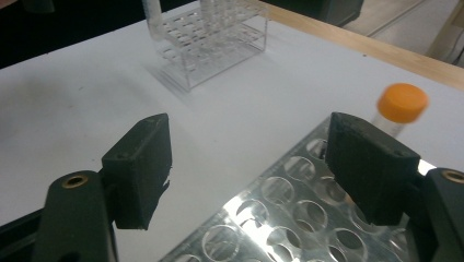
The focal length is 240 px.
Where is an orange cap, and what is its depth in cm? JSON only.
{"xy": [403, 100], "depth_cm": 12.1}
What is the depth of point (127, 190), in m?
0.071
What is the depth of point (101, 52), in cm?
42.2
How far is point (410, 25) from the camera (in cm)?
188.1
